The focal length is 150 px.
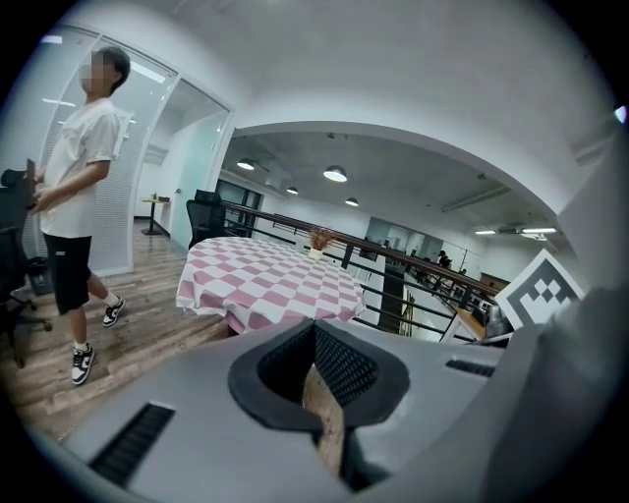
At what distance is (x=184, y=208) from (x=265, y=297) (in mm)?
2560

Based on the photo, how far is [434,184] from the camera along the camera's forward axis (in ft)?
12.677

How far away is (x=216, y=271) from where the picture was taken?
506mm

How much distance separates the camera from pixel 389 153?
3404 mm

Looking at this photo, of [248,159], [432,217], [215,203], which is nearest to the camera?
[215,203]

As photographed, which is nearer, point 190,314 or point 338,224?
point 190,314

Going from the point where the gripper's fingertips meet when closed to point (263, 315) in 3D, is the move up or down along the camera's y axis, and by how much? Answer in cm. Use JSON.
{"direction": "down", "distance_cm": 14.0}

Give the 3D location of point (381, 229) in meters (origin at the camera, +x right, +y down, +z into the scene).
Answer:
(3.343, -0.942, 6.830)

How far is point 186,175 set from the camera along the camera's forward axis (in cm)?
188.1

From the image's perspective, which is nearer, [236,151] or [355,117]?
[355,117]

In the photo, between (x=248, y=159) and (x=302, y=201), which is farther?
(x=302, y=201)

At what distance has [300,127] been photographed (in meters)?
1.529

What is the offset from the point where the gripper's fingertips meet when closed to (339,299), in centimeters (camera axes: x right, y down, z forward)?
(10.3, 16.1, 49.4)

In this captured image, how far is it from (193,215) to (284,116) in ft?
5.311

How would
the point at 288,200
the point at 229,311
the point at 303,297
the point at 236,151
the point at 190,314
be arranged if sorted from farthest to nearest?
the point at 288,200 > the point at 236,151 > the point at 190,314 > the point at 303,297 > the point at 229,311

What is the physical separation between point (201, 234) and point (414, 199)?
7074 millimetres

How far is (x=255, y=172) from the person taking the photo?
16.692 ft

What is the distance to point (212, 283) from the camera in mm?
429

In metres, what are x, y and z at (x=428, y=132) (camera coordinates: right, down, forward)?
(1.114, -1.126, 0.984)

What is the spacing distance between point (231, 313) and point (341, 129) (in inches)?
75.74

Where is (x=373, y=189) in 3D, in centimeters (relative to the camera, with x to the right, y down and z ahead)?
(261.0, -257.1, 587.7)

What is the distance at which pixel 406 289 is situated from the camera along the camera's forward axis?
18.277 feet

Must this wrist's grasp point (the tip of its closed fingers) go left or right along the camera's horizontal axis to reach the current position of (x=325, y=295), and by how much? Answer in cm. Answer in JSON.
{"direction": "right", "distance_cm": 4.4}

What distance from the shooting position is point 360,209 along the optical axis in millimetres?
6221

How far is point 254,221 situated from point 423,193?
759.9cm

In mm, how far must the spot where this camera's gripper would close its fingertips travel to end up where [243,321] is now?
406

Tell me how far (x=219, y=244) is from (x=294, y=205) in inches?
263.96
